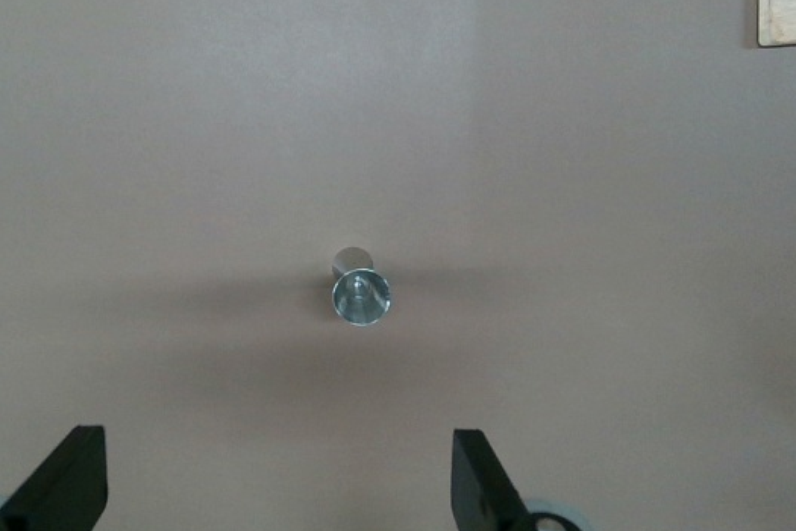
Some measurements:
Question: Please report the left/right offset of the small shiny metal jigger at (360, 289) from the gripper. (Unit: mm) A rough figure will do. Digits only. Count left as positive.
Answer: -43

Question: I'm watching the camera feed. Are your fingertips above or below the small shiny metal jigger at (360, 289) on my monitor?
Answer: Below.

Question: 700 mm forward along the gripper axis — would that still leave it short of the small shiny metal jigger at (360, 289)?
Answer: No.

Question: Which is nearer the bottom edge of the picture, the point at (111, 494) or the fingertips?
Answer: The point at (111, 494).

